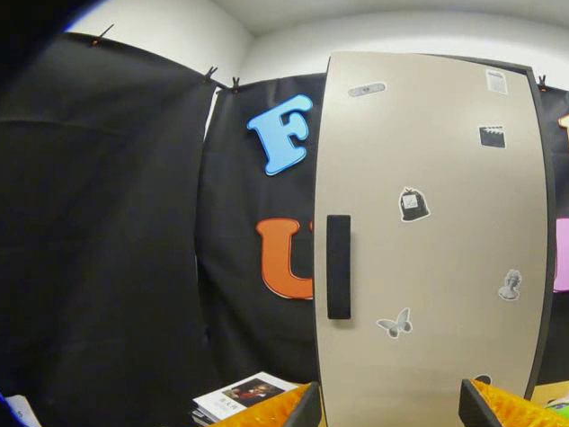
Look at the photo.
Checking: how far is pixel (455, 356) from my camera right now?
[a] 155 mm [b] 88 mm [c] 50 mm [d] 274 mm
[d] 274 mm

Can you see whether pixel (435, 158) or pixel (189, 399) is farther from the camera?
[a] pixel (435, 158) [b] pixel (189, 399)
[b] pixel (189, 399)

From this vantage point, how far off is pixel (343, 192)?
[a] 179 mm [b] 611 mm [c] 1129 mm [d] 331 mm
[d] 331 mm

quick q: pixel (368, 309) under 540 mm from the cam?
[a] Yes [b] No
[a] Yes

